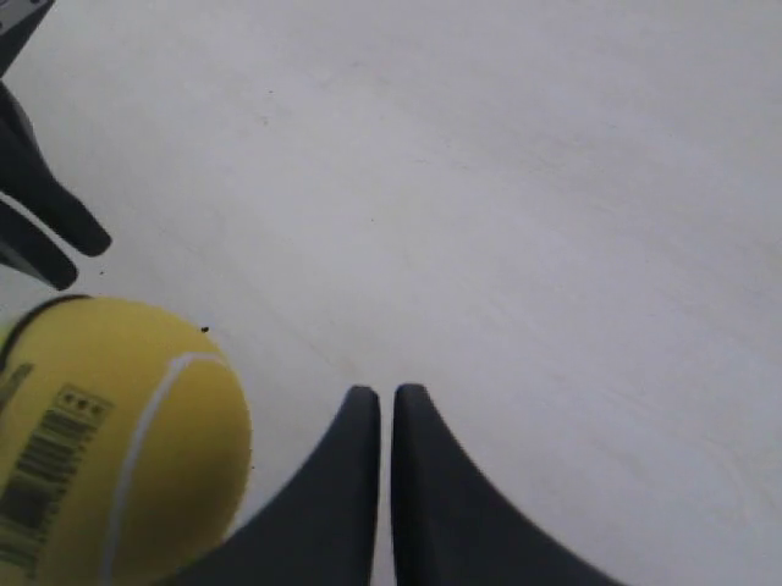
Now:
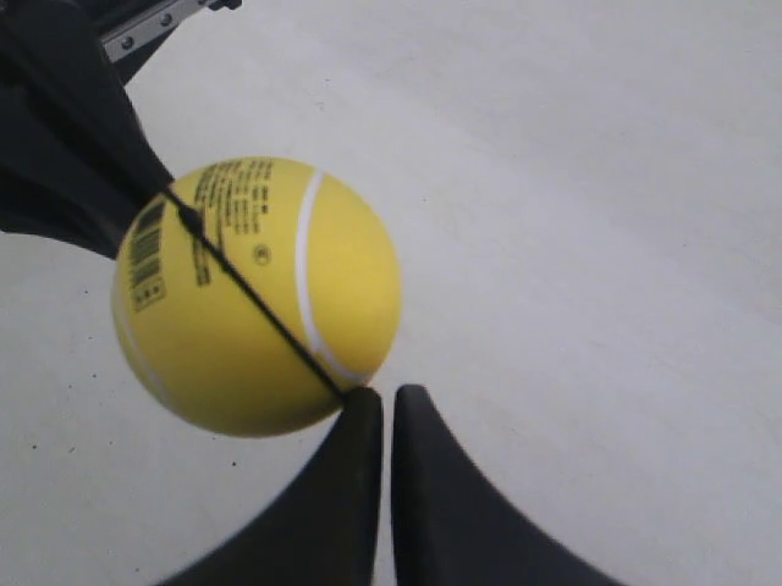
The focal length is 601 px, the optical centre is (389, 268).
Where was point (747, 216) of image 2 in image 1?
[703, 215]
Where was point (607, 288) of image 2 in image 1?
[556, 302]
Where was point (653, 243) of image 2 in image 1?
[603, 250]
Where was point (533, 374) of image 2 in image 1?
[478, 402]
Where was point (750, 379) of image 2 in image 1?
[710, 398]
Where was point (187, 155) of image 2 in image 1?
[116, 175]
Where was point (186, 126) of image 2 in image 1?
[115, 143]
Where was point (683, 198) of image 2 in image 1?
[635, 198]
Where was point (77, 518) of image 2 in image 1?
out of view
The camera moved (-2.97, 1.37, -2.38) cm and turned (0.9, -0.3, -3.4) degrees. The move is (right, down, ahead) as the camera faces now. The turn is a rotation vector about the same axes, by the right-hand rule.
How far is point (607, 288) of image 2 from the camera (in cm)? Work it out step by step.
Match in image 1: (556, 302)
Lens distortion: small
With the camera's turn undone = (556, 302) rotated by (-0.9, 0.3, 3.4) degrees = (557, 321)
Disparity in x = 557 - 607 = -50 px
Pixels from centre = 557 - 389 = 168 px
Depth = (focal length · move right - pixels from centre · move ahead) / disparity = (601 · (-2.97) - 168 · (-2.38)) / (-50) = (-1784.97 - (-399.84)) / (-50) = -1385.13 / (-50) = 27.7 cm
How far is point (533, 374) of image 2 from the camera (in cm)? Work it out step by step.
Match in image 1: (478, 402)
Lens distortion: small
With the camera's turn undone = (478, 402) rotated by (-0.9, 0.3, 3.4) degrees = (473, 417)
Disparity in x = 473 - 533 = -60 px
Pixels from centre = 473 - 389 = 84 px
Depth = (focal length · move right - pixels from centre · move ahead) / disparity = (601 · (-2.97) - 84 · (-2.38)) / (-60) = (-1784.97 - (-199.92)) / (-60) = -1585.05 / (-60) = 26.4 cm
